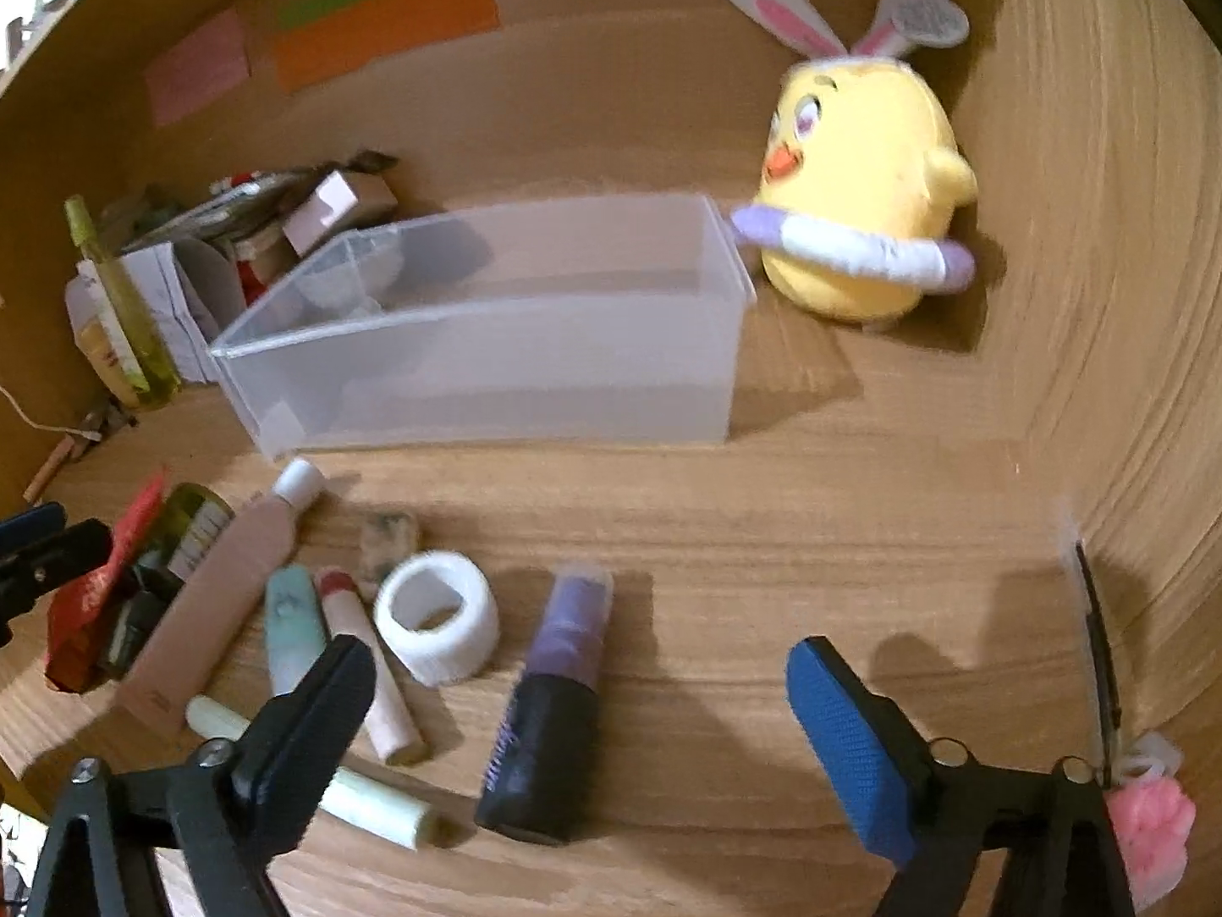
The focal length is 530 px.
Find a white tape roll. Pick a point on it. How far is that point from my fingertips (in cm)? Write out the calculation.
Where the fingertips would meet: at (581, 647), depth ~ 12.9 cm
White tape roll: at (434, 582), depth ~ 17.5 cm
Ahead = object depth - fingertip depth = 17.5 - 12.9 = 4.6 cm
Right of the fingertips ~ -5.0 cm
Down from the fingertips ~ -0.9 cm
Distance = sqrt(ahead**2 + right**2 + down**2) = sqrt(4.6**2 + (-5.0)**2 + (-0.9)**2) = 6.9 cm
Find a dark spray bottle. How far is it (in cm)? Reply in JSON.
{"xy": [537, 781], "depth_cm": 11.8}
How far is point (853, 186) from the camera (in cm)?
21.0
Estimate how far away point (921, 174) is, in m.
0.187
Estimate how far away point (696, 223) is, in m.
0.293
